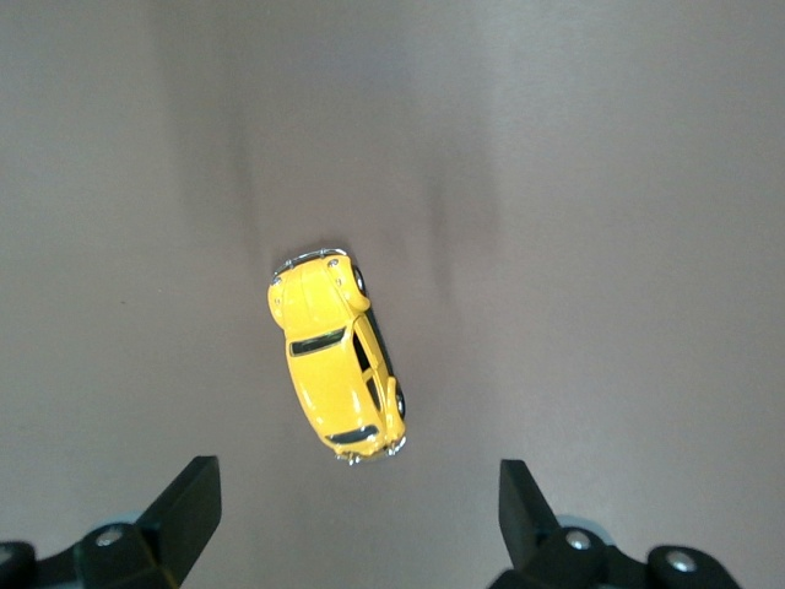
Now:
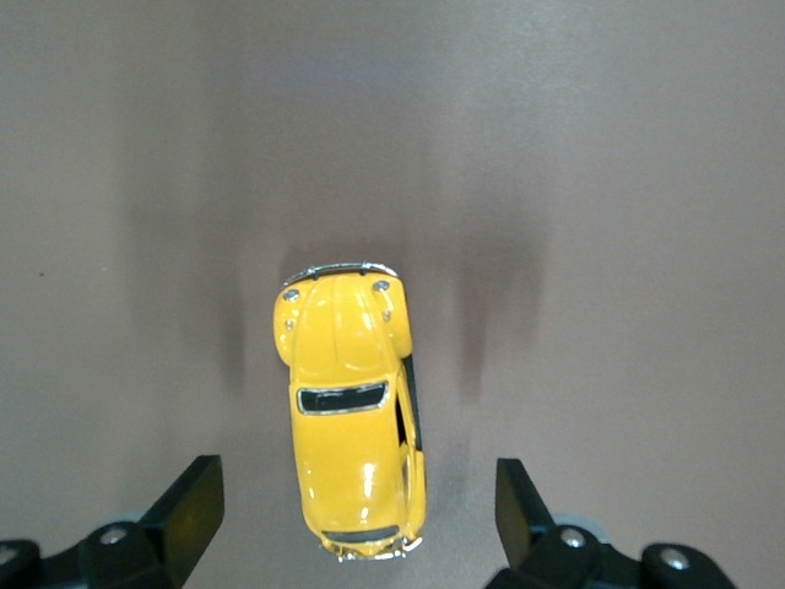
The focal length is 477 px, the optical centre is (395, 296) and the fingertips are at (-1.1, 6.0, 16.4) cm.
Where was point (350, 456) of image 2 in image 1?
[328, 379]
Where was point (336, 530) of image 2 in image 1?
[333, 433]
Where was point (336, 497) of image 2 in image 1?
[326, 407]
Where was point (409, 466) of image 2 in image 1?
[376, 383]
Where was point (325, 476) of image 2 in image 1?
[316, 395]
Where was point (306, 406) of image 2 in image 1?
[295, 352]
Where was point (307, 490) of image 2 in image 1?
[306, 404]
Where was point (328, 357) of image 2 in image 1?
[305, 318]
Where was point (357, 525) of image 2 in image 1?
[345, 427]
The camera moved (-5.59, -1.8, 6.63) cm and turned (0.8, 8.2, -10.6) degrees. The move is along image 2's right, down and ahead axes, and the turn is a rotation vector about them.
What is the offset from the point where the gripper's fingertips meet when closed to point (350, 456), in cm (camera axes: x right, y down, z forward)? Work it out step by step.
Match in image 1: (328, 379)
Lens distortion: small
Without the rotation = (328, 379) rotated by (-0.8, -8.2, 10.6) degrees = (241, 368)
Parallax in x = 241 - 350 = -109 px
Pixels from centre = 241 - 395 = -154 px
Depth = (focal length * move right - pixels from centre * move ahead) / parallax = (477 * (-5.59) - (-154) * 6.63) / (-109) = (-2666.43 - (-1021.02)) / (-109) = -1645.41 / (-109) = 15.1 cm
Right of the camera = (x - centre x) * depth / focal length = (350 - 395) * 15.1 / 477 = -1.4 cm
Down from the camera = (y - centre y) * depth / focal length = (456 - 296) * 15.1 / 477 = 5.1 cm
From the fingertips = (right, down, depth) - fingertips = (-1.4, 5.1, 15.1) - (-1.1, 6.0, 16.4) = (-0.3, -0.9, -1.3) cm
Between the fingers? maybe
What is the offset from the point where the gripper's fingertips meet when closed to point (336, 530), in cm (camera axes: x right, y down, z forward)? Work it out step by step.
Match in image 1: (333, 433)
Lens distortion: small
Without the rotation = (333, 433) rotated by (-0.8, -8.2, 10.6) degrees = (236, 424)
Parallax in y = 424 - 530 = -106 px
Pixels from centre = 424 - 296 = 128 px
Depth = (focal length * move down - pixels from centre * move ahead) / parallax = (477 * (-1.8) - 128 * 6.63) / (-106) = (-858.6 - 848.64) / (-106) = -1707.24 / (-106) = 16.1 cm
Right of the camera = (x - centre x) * depth / focal length = (336 - 395) * 16.1 / 477 = -2.0 cm
Down from the camera = (y - centre y) * depth / focal length = (530 - 296) * 16.1 / 477 = 7.9 cm
From the fingertips = (right, down, depth) - fingertips = (-2.0, 7.9, 16.1) - (-1.1, 6.0, 16.4) = (-0.9, 1.9, -0.3) cm
Between the fingers? no
